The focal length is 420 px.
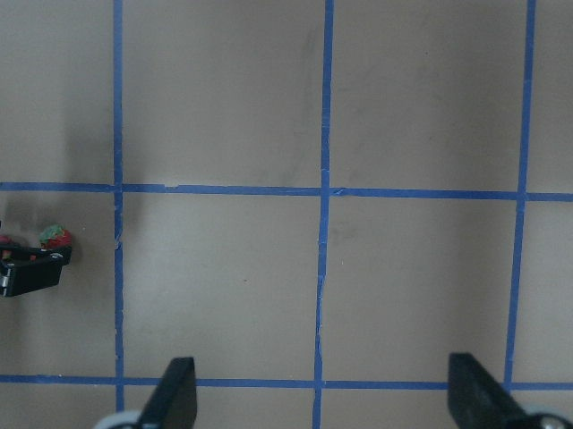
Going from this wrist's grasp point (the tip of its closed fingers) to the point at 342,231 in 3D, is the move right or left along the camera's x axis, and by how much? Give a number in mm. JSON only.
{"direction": "right", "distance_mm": 54}

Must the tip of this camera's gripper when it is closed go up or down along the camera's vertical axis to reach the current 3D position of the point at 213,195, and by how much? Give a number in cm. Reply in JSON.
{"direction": "up", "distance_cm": 8.3}

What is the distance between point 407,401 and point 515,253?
22.6 centimetres

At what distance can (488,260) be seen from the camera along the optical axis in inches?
19.89

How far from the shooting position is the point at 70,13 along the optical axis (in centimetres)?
47.3

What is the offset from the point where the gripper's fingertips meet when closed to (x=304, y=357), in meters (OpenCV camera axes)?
(0.009, 0.116, 0.351)

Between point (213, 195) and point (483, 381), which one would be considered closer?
point (483, 381)

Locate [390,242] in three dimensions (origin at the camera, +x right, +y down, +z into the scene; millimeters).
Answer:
(124, 32, 502)

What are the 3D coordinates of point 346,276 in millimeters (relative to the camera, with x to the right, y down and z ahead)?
(72, 73, 504)

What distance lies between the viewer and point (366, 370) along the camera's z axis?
1.685ft

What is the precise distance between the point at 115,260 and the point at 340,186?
0.284m

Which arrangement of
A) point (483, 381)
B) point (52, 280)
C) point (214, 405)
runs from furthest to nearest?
point (214, 405) → point (52, 280) → point (483, 381)

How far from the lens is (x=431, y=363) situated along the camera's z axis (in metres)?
0.514

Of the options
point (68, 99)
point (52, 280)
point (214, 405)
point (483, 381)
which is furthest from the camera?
point (214, 405)

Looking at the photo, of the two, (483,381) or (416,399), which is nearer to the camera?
(483,381)

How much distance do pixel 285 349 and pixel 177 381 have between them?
1.311ft

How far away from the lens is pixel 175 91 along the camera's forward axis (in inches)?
19.00

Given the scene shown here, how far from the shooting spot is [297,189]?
1.623ft

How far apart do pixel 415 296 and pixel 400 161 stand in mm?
165

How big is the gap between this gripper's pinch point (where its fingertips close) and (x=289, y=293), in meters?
0.346

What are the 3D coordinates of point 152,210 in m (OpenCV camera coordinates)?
(-0.160, -0.007, 0.494)

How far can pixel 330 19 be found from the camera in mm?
479

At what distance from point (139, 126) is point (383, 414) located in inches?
18.13

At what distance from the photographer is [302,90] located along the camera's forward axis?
1.592 feet

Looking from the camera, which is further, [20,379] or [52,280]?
[20,379]

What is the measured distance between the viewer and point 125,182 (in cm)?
49.0

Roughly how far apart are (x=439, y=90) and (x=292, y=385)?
398 mm
